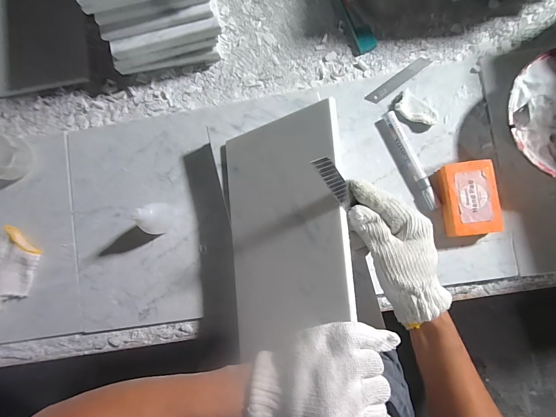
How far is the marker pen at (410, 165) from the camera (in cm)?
40.6
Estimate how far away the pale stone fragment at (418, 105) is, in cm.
41.4
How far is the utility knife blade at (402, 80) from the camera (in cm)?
43.0
